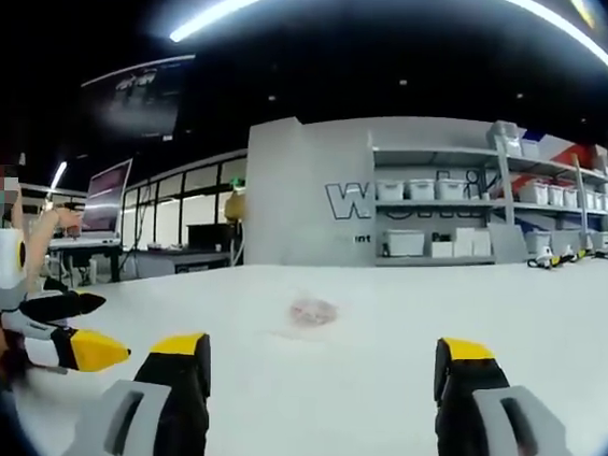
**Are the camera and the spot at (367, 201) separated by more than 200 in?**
Nope

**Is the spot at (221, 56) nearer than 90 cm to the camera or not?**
Nope

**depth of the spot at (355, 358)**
21.9 cm

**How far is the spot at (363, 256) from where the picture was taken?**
272.5 cm

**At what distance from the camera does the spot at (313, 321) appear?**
35.1 cm

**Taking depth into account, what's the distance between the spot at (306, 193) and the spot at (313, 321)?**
260.1 cm

